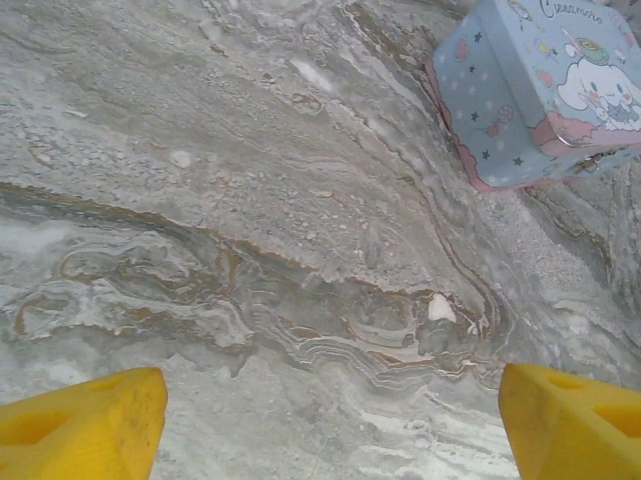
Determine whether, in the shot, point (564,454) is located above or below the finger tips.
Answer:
Below.
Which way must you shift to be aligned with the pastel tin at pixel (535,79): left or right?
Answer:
Right.
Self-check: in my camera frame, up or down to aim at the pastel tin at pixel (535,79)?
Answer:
Up.
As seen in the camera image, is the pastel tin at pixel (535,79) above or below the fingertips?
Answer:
Above.
